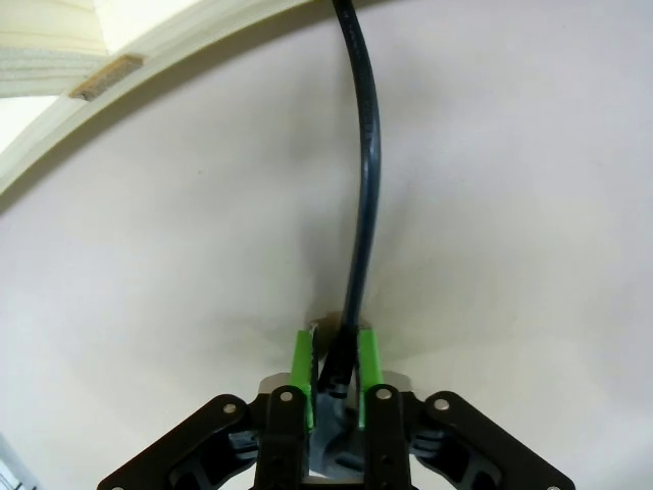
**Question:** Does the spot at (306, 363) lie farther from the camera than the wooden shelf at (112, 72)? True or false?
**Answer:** True

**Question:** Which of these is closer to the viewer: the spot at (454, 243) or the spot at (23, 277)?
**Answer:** The spot at (454, 243)

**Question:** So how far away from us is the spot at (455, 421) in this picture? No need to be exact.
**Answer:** 9cm

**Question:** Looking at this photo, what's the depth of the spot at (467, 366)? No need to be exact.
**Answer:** 16cm

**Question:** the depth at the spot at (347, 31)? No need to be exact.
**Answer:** 12cm

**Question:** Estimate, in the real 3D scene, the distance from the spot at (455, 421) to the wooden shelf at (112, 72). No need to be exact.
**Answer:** 13cm

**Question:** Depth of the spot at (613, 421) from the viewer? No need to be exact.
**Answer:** 16cm

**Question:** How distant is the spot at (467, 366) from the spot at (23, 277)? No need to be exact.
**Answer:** 26cm

